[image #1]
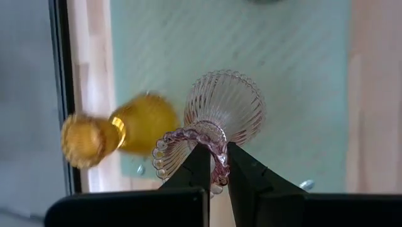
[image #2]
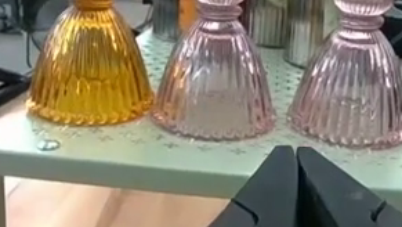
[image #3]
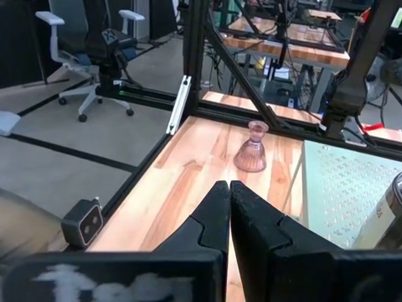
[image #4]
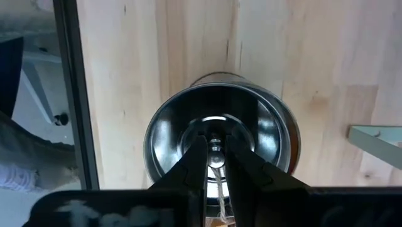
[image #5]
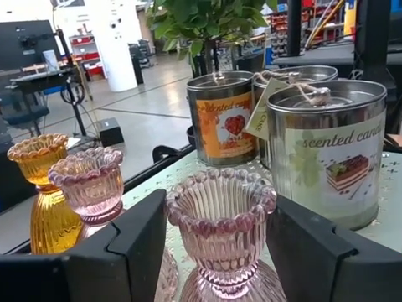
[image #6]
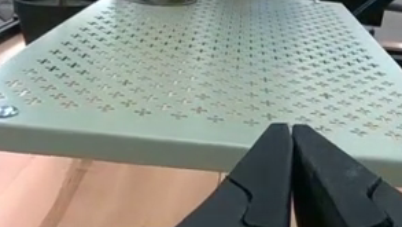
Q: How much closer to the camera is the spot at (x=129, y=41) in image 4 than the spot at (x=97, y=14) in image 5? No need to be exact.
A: 156 in
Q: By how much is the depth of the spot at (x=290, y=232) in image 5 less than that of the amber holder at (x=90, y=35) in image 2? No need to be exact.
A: 6 in
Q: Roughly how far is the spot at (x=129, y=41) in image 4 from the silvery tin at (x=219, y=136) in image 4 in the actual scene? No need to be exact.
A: 5 in
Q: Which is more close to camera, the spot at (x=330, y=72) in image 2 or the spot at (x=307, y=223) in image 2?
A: the spot at (x=307, y=223) in image 2
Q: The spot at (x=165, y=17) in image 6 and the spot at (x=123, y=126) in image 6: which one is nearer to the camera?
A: the spot at (x=123, y=126) in image 6
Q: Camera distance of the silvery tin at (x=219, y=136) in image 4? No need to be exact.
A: 5 in
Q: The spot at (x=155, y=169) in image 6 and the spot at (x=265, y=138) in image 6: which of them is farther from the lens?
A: the spot at (x=155, y=169) in image 6
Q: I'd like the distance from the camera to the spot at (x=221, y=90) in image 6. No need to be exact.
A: 9 in
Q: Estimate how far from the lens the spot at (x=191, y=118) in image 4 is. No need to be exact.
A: 5 in
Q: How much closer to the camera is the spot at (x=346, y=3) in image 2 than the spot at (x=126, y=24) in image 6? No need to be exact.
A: 3 in
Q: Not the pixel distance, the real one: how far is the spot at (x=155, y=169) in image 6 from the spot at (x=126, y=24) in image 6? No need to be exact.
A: 6 in
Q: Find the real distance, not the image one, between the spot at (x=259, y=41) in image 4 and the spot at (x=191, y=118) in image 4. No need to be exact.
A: 4 in
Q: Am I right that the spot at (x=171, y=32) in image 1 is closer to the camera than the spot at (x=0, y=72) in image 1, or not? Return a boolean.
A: true
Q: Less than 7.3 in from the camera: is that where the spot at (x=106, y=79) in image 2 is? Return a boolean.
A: false
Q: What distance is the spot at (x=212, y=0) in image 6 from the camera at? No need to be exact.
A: 16 in
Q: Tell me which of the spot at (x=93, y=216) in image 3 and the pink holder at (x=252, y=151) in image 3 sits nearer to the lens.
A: the spot at (x=93, y=216) in image 3
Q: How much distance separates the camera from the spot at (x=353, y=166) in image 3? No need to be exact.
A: 13 in
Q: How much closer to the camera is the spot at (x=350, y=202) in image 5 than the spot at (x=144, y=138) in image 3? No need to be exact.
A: 75 in
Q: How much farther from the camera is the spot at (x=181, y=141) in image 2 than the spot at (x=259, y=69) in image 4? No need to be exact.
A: 2 in
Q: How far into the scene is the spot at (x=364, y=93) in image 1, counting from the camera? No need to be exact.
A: 12 in
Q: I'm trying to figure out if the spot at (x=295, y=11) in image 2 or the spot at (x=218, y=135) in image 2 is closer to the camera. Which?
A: the spot at (x=218, y=135) in image 2
